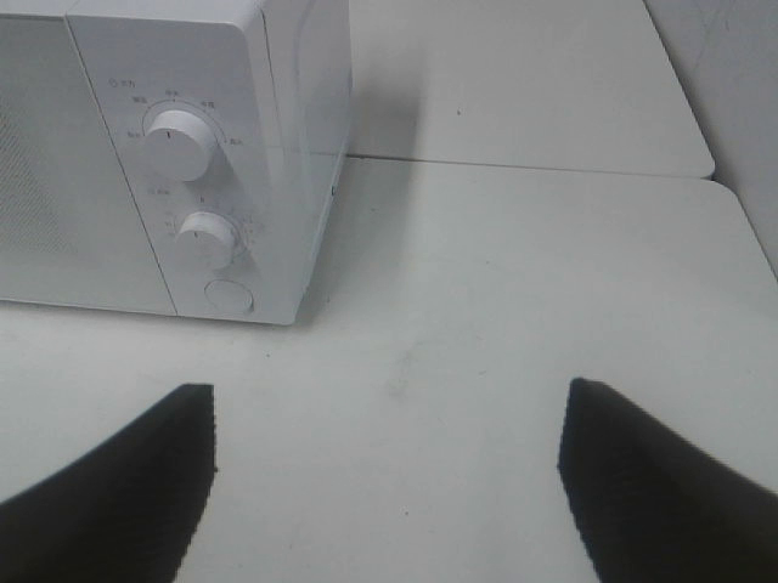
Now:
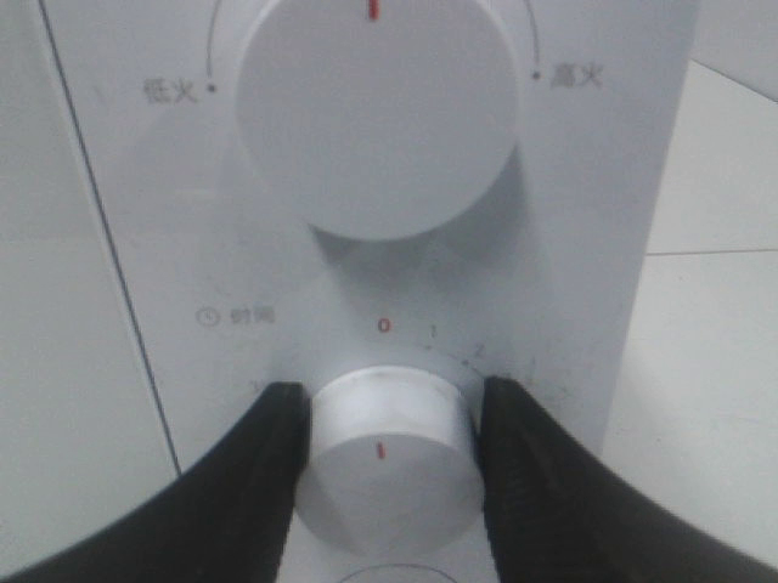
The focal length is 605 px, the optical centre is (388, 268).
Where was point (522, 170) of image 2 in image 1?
[227, 163]
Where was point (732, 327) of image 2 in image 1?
[481, 207]
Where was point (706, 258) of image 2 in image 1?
[501, 163]
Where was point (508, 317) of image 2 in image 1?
[237, 201]
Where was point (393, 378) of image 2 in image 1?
[205, 215]
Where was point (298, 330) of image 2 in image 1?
[176, 198]
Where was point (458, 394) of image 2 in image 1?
[227, 222]
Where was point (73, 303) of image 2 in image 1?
[111, 184]
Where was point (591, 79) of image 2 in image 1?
[238, 143]
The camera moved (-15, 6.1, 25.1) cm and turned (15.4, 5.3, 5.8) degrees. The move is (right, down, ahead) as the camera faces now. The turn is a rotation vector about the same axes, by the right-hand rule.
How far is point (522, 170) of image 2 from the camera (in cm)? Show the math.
Same point in image 1: (227, 163)
Lens distortion: small
Corrected for the turn = (227, 163) rotated by (-15.4, -5.3, -5.8) degrees = (165, 346)
Shift in x = 165 − 522 = -357 px
Pixels from centre = 165 − 388 = -223 px
Depth = (focal length × move right − pixels from centre × move ahead) ÷ shift = (605 × (-15) − (-223) × 25.1) ÷ (-357) = (-9075 − (-5597.3)) ÷ (-357) = -3477.7 ÷ (-357) = 9.7 cm
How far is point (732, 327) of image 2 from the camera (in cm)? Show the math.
Same point in image 1: (481, 207)
Lens distortion: small
Corrected for the turn = (481, 207) rotated by (-15.4, -5.3, -5.8) degrees = (426, 364)
Shift in x = 426 − 732 = -306 px
Pixels from centre = 426 − 388 = 38 px
Depth = (focal length × move right − pixels from centre × move ahead) ÷ shift = (605 × (-15) − 38 × 25.1) ÷ (-306) = (-9075 − 953.8) ÷ (-306) = -10028.8 ÷ (-306) = 32.8 cm
